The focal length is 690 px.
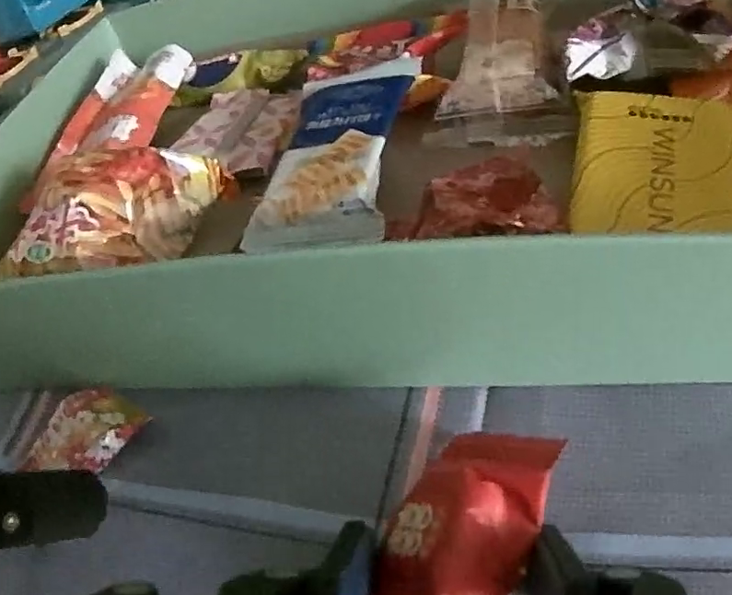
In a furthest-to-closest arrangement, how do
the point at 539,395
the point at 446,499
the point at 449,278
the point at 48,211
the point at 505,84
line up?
the point at 505,84
the point at 48,211
the point at 539,395
the point at 449,278
the point at 446,499

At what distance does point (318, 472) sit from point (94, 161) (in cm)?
14.1

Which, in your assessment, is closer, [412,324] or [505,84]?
[412,324]

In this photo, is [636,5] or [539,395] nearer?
[539,395]

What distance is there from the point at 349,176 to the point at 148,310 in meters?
0.083

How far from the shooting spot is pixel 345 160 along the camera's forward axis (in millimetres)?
241

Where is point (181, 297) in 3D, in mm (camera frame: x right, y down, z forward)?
(-52, -1, 190)

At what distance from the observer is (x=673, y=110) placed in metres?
0.223

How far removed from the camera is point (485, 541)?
0.121 metres

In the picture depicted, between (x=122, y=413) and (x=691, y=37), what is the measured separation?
23.7 centimetres

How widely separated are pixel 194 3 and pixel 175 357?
0.248 metres

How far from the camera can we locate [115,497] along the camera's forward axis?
0.203m

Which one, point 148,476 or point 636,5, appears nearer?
point 148,476

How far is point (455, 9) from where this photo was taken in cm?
33.9

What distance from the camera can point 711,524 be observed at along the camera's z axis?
152mm

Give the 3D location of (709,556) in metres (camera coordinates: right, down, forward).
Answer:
(0.085, 0.064, 0.146)

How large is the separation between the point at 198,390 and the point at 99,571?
0.226ft

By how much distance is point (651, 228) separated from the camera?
0.194 metres

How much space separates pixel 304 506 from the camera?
18.6cm

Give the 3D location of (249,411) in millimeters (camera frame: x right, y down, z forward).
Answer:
(-38, 35, 214)

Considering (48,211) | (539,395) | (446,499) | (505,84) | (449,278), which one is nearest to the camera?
(446,499)

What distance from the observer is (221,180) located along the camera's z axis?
0.843 feet

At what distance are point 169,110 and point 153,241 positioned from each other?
0.157 meters
